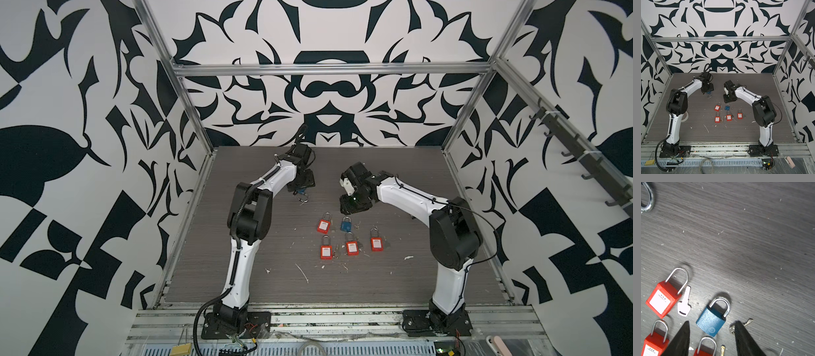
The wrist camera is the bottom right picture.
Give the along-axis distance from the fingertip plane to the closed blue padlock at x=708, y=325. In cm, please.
3.9 cm
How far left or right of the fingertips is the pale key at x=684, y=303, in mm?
50 mm to the left
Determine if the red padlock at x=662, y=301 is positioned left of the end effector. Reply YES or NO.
YES
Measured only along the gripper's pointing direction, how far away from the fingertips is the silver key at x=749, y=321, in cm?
4.1 cm
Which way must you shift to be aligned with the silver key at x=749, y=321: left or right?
Right
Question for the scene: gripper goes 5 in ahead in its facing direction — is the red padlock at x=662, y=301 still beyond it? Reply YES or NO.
NO
